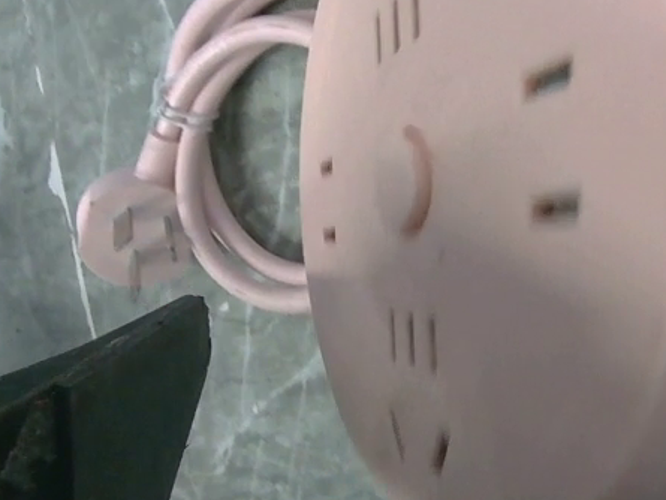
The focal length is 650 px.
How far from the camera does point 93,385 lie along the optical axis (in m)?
0.106

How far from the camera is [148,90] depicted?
23.1 cm

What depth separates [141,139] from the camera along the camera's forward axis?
0.783 feet

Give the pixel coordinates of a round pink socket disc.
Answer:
[554, 202]

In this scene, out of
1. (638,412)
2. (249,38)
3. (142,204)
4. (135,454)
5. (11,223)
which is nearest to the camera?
(638,412)

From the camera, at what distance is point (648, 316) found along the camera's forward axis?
57 mm

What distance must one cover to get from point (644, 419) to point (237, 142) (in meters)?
0.171

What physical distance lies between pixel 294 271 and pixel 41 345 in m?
0.165

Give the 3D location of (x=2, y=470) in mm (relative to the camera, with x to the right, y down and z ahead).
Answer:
(-40, 27, 86)

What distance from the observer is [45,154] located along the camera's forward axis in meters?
0.275

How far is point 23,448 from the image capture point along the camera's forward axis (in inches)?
3.53

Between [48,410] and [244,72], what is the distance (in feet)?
0.437

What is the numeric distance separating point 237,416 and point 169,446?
10.8 cm

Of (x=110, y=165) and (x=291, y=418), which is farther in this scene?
(x=110, y=165)

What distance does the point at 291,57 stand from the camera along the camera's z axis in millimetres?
191

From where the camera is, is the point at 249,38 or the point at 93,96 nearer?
the point at 249,38

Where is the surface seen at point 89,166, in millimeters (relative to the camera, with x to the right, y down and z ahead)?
(-91, -32, 260)

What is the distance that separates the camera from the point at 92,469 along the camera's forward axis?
106 millimetres
